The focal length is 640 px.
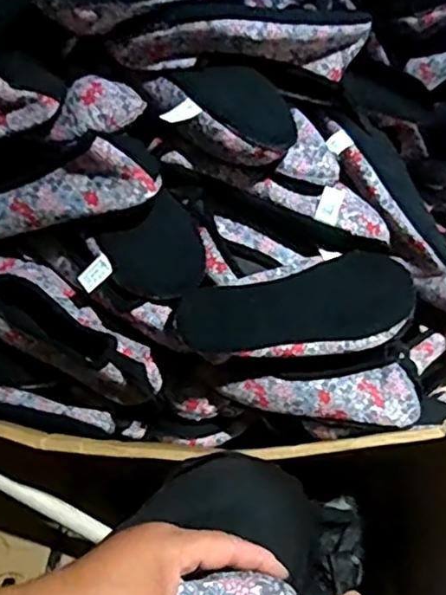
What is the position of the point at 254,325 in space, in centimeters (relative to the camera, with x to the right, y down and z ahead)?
(3.0, 2.7, 60.5)

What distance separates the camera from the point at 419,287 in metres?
0.814

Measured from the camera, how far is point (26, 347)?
0.661 meters

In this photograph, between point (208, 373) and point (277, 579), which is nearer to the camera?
point (277, 579)

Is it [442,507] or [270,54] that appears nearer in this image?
[270,54]

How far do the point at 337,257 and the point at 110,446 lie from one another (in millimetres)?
299

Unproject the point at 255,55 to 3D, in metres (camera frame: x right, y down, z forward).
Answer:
(0.034, -0.236, 0.666)

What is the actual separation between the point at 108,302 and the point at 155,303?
5.1cm

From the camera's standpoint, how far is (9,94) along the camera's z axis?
580 millimetres

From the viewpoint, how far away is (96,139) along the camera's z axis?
58.3 centimetres

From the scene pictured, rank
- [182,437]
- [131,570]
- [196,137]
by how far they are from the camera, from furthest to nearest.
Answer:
[182,437] > [196,137] > [131,570]

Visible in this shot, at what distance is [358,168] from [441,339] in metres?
0.257

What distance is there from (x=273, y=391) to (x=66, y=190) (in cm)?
27.3

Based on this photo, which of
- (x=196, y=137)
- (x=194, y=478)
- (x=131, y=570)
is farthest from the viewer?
(x=196, y=137)

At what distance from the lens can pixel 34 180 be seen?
62.4 cm

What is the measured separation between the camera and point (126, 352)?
61.3 cm

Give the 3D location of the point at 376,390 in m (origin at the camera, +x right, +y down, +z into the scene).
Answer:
(0.157, 0.095, 0.638)

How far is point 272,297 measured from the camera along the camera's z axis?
0.622 m

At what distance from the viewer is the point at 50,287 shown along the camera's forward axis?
26.40 inches

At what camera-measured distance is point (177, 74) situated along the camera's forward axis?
0.650 m

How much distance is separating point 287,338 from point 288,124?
8.05 inches

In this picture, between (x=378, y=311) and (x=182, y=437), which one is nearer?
(x=378, y=311)

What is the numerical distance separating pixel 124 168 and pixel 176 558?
0.365m
